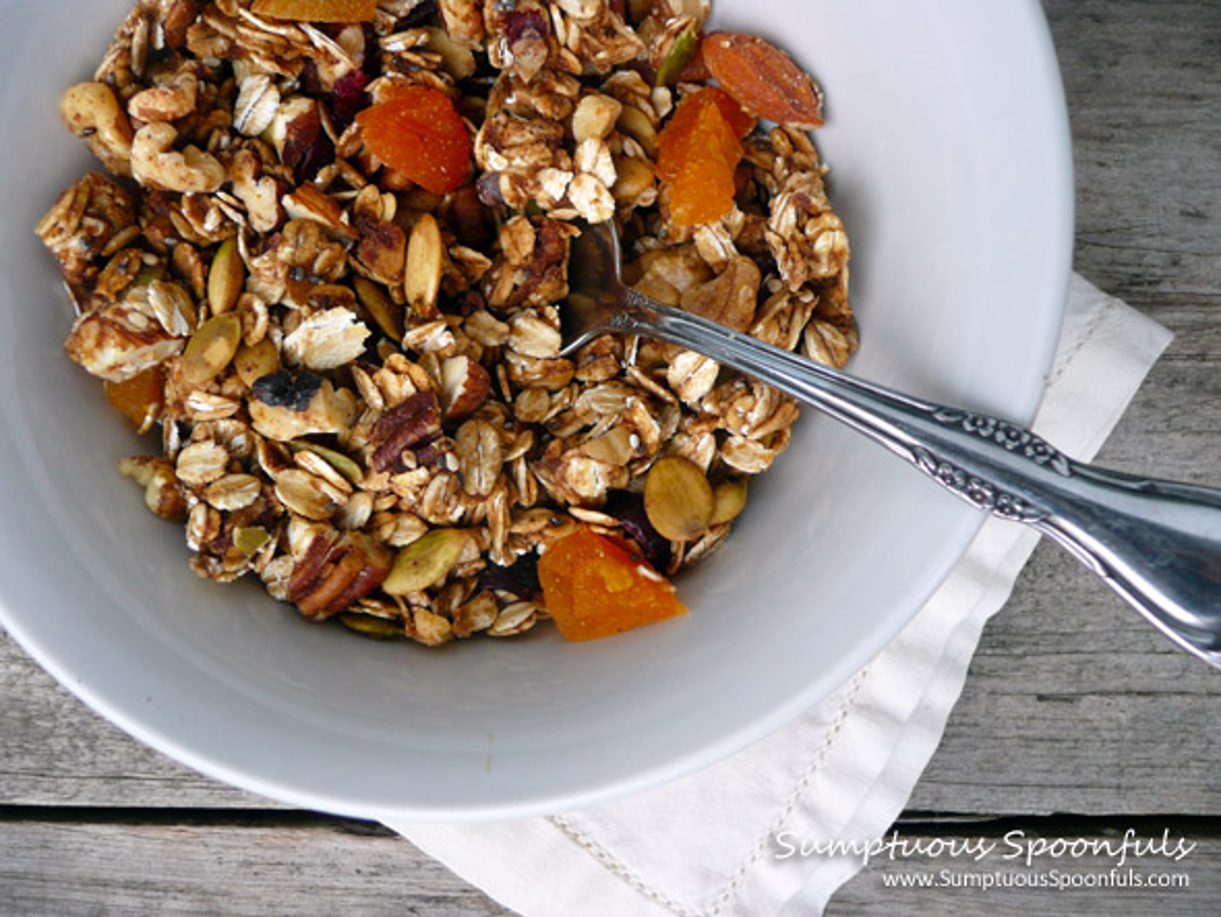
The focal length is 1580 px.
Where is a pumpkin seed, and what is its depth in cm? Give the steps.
Location: (677, 497)
Edge pixels: (667, 456), (686, 539)
Size in pixels = sqrt((686 - 667)**2 + (539 - 456)**2) = 85 px
True size ~ 1.3 cm
Distance = focal length * true size / size in pixels = 1580 * 1.3 / 85 = 24.2 cm
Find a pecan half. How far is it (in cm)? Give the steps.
Location: (338, 574)
Edge pixels: (290, 601), (383, 547)
Size in pixels = sqrt((383 - 290)**2 + (601 - 547)**2) = 108 px
True size ~ 1.6 cm
Distance = focal length * true size / size in pixels = 1580 * 1.6 / 108 = 23.4 cm
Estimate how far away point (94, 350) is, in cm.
23.5
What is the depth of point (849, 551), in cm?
22.8
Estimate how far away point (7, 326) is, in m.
0.235
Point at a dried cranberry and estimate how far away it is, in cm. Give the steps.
Location: (638, 526)
Edge pixels: (613, 491), (667, 566)
Size in pixels = sqrt((667 - 613)**2 + (566 - 491)**2) = 92 px
True size ~ 1.4 cm
Distance = focal length * true size / size in pixels = 1580 * 1.4 / 92 = 24.0 cm
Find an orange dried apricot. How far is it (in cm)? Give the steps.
Location: (601, 586)
Edge pixels: (539, 570), (686, 611)
Size in pixels = sqrt((686 - 539)**2 + (611 - 570)**2) = 153 px
True size ~ 2.3 cm
Distance = focal length * true size / size in pixels = 1580 * 2.3 / 153 = 23.8 cm
